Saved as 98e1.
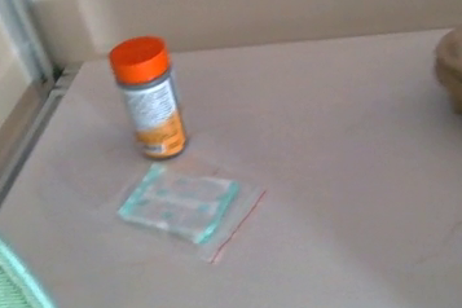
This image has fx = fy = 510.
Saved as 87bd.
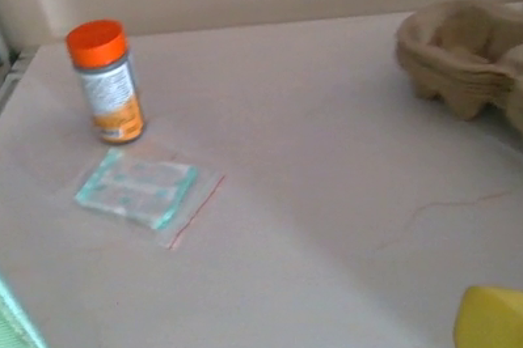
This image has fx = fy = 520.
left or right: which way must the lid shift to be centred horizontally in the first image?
Right
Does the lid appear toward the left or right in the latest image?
Left
